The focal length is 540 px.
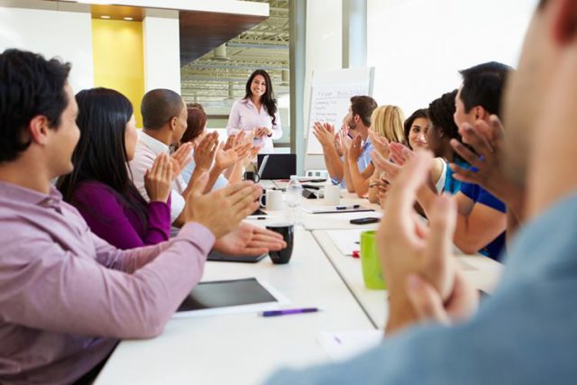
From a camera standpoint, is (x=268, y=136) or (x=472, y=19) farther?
(x=268, y=136)

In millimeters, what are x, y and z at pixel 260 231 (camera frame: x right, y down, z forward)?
(-78, 107, 1477)

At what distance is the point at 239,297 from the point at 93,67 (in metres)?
5.09

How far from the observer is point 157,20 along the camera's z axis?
5.81 meters

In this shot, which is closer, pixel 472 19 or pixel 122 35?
pixel 472 19

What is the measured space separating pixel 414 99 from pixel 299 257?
11.2ft

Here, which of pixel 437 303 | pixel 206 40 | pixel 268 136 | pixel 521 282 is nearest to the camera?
pixel 521 282

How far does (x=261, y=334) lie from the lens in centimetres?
102

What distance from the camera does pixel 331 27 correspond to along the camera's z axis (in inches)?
257

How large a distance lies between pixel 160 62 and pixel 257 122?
1364 mm

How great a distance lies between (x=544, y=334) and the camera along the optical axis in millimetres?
265

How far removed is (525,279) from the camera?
0.28 metres

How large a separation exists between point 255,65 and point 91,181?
13.4m

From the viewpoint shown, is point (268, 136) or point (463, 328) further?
point (268, 136)

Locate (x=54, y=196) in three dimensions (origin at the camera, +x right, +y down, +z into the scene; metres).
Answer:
(-0.50, 0.01, 1.15)

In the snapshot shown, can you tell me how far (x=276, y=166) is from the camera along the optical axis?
4.45 metres

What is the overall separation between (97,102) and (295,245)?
804mm

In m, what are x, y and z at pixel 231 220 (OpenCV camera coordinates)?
(-0.13, 0.06, 1.21)

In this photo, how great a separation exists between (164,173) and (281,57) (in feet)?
41.3

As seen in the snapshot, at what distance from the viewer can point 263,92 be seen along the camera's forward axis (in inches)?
213

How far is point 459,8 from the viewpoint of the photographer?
394cm

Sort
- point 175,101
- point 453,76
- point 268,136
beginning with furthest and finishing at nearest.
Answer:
1. point 268,136
2. point 453,76
3. point 175,101

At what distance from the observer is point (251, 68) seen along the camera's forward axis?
14430mm
